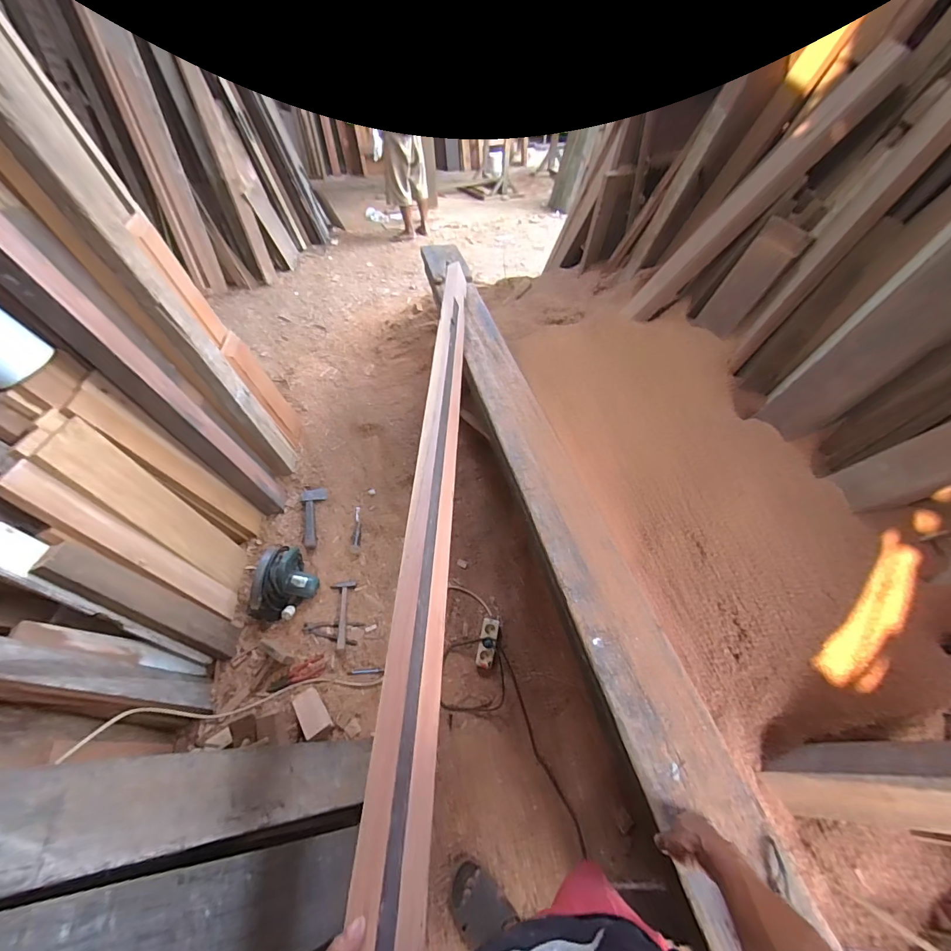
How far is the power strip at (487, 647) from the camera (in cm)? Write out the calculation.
Edges: (492, 618), (483, 670)
True span ≈ 18.6 cm
Span in the image = √((492 − 483)² + (670 − 618)²) = 53 px
Focal length ≈ 410 px
Distance from the camera = focal length × true span / span in the image = 410 × 18.6 / 53 = 143.9 cm
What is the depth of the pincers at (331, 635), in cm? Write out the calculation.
Edges: (302, 629), (366, 630)
True span ≈ 22.8 cm
Span in the image = √((366 − 302)² + (630 − 629)²) = 64 px
Distance from the camera = focal length × true span / span in the image = 410 × 22.8 / 64 = 146.1 cm
